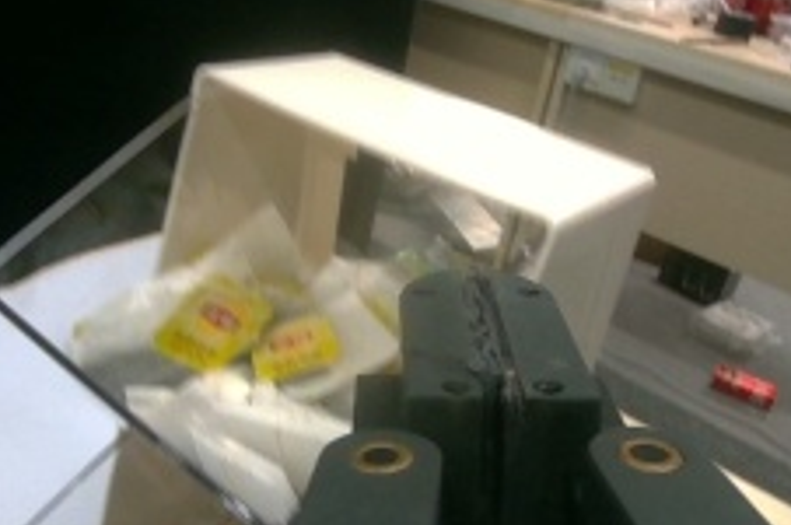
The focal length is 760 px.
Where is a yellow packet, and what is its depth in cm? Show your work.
Pixel: (250, 334)
Edges: (179, 362), (251, 290)
Span in pixels = sqrt((251 - 179)**2 + (362 - 290)**2) = 102 px
Actual span ~ 3.1 cm
Distance = focal length * actual span / span in pixels = 760 * 3.1 / 102 = 23.1 cm
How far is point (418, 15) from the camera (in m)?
1.80
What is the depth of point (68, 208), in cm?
22.9
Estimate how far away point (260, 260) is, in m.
0.28
